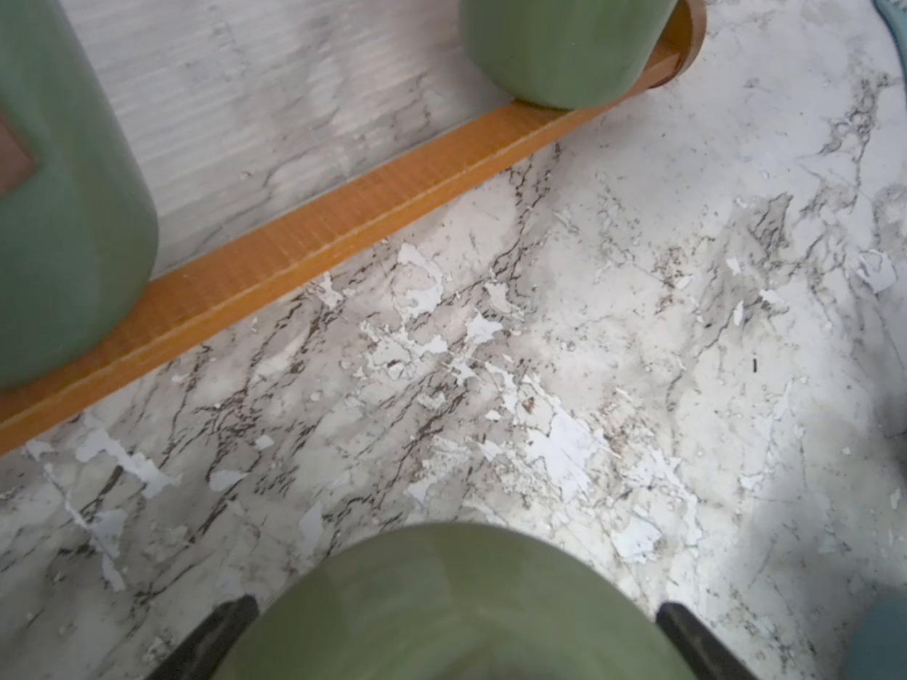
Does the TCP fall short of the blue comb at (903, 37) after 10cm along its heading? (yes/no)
yes
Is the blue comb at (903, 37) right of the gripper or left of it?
right
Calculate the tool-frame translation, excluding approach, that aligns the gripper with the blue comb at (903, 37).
30.1cm right; 11.3cm up
